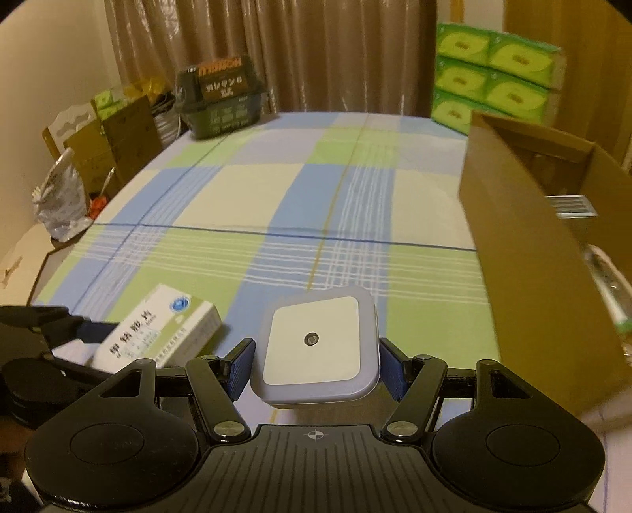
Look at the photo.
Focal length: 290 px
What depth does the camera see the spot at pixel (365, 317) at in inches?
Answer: From the lens, the spot at pixel (365, 317) is about 5.1 in away.
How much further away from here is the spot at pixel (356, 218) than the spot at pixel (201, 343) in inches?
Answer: The depth of the spot at pixel (356, 218) minus the depth of the spot at pixel (201, 343) comes out to 4.9 in.
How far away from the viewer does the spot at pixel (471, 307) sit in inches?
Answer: The image puts the spot at pixel (471, 307) at a depth of 9.9 in.
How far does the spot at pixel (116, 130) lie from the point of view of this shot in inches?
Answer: The spot at pixel (116, 130) is at a depth of 35.5 in.
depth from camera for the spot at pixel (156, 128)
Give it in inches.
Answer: From the lens, the spot at pixel (156, 128) is about 47.2 in away.
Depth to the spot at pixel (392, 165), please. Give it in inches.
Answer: Along the camera's viewing axis, the spot at pixel (392, 165) is 17.2 in out.
